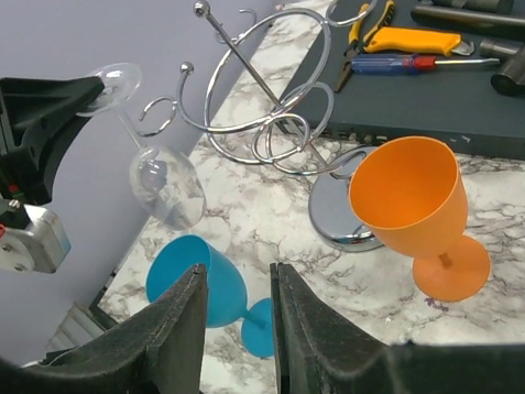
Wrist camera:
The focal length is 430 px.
Question: If you sort the orange goblet at x=406, y=196 and the blue goblet at x=226, y=292 by x ascending, which is at index 0, the blue goblet at x=226, y=292 or the orange goblet at x=406, y=196?
Answer: the blue goblet

Question: From the camera's viewpoint, on which side of the orange goblet at x=406, y=196 is the blue goblet at x=226, y=292 located: left or right?
Answer: left

